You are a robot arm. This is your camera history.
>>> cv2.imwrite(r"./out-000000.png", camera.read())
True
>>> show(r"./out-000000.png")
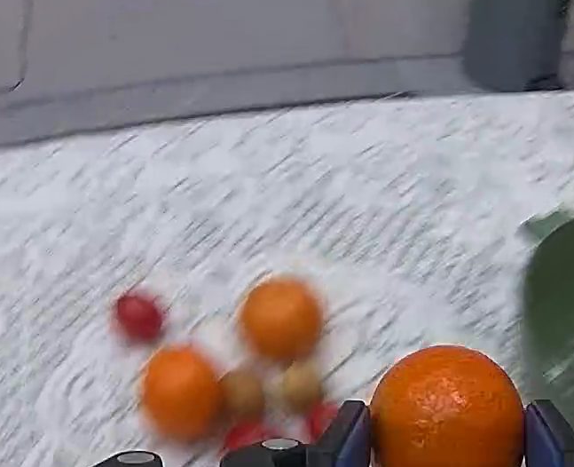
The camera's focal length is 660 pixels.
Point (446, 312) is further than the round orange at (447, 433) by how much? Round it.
around 25 cm
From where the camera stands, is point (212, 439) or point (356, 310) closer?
point (212, 439)
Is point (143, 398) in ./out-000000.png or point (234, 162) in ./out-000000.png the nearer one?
point (143, 398) in ./out-000000.png
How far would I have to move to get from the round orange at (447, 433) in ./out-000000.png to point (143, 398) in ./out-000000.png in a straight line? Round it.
around 21 cm
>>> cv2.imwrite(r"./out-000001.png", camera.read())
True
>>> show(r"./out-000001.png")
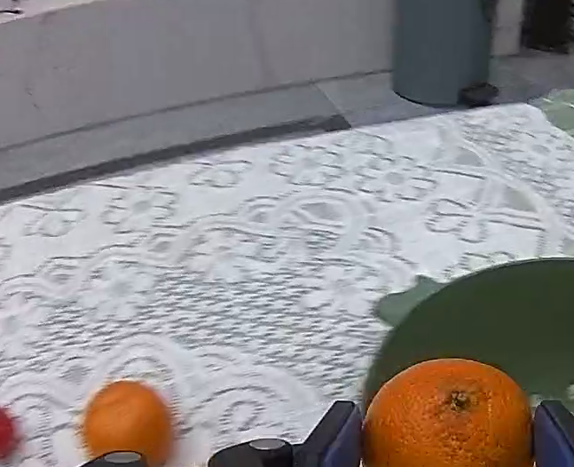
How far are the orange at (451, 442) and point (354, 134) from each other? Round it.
around 46 cm
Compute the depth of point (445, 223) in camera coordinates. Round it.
around 46 cm
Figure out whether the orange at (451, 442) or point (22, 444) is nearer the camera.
the orange at (451, 442)
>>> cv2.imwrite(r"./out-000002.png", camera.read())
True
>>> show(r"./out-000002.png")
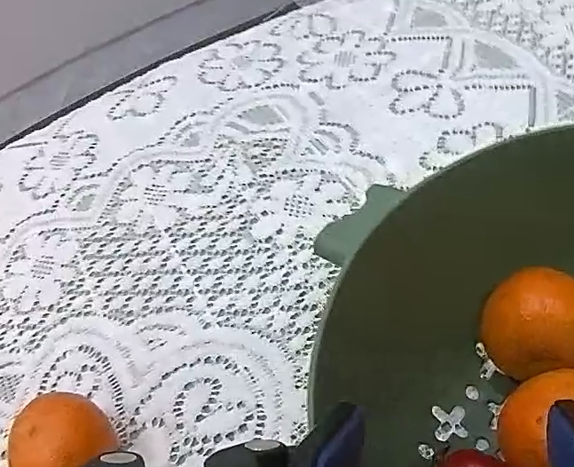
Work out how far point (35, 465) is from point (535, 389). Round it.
around 18 cm
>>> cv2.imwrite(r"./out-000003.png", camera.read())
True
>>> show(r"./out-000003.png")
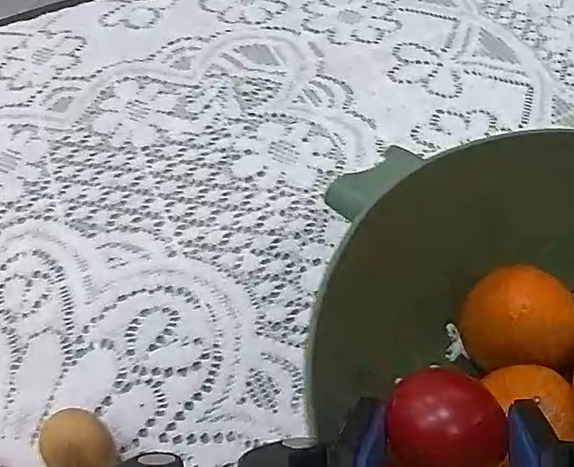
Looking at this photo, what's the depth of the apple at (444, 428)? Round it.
around 14 cm
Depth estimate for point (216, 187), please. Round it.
around 31 cm
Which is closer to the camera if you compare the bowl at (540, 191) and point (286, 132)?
the bowl at (540, 191)
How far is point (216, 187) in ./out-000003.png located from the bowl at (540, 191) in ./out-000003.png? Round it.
around 15 cm
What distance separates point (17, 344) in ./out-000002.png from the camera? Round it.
around 32 cm
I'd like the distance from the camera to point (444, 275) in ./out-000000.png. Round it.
around 42 cm
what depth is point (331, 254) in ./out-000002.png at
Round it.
around 20 cm
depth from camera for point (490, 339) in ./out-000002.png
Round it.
around 22 cm
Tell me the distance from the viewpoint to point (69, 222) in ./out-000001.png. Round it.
around 50 cm
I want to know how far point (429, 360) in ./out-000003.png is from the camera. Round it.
around 24 cm
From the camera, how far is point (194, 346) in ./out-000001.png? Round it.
around 38 cm
